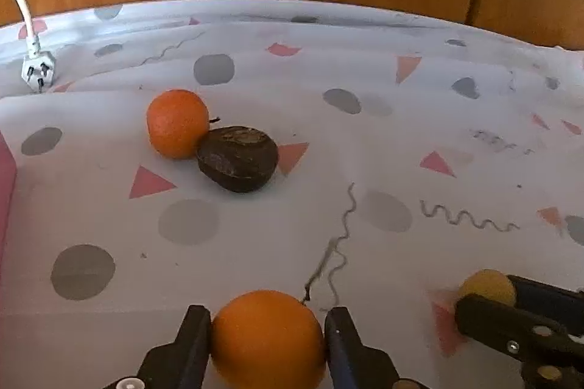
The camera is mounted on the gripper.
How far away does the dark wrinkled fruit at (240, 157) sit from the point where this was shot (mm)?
Approximately 183 mm
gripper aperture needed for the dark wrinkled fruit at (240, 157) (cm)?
Approximately 4.1 cm
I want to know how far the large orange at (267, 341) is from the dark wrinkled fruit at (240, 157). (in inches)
Approximately 4.0 in
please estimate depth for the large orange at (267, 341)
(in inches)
Approximately 4.2 in
